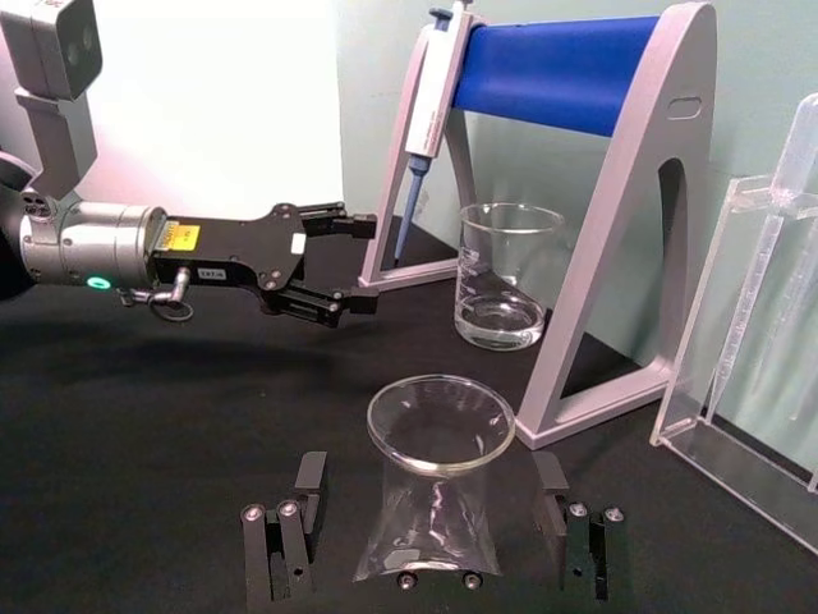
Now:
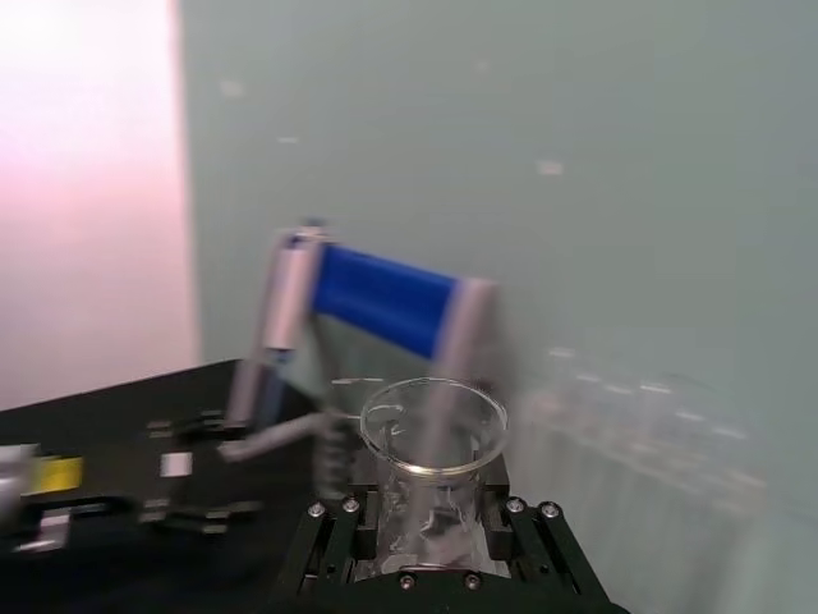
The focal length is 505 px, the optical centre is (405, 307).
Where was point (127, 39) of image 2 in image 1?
out of view
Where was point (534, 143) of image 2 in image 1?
out of view
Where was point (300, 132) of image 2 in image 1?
out of view
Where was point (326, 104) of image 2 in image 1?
out of view
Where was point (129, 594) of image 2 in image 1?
[254, 380]
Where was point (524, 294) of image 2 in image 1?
[756, 61]
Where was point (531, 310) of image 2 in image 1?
[763, 83]
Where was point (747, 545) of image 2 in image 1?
out of view
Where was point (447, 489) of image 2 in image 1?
moved
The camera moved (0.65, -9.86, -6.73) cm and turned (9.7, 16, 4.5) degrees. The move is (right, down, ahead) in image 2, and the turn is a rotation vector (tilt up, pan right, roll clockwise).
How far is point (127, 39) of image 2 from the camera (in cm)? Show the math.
In image 1: out of view, so can't triangulate
Depth ≈ 88.1 cm
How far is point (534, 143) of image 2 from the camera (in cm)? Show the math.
In image 1: out of view, so can't triangulate
Depth ≈ 42.3 cm
